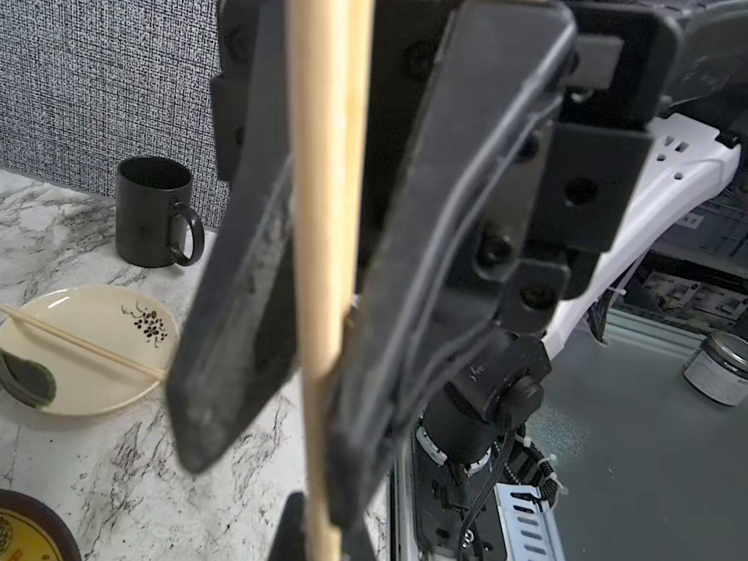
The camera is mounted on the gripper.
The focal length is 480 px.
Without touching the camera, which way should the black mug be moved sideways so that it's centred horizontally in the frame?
right
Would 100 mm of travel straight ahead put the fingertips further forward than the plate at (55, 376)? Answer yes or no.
No
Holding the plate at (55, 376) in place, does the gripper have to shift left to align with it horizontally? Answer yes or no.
Yes
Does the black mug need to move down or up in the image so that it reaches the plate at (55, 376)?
down
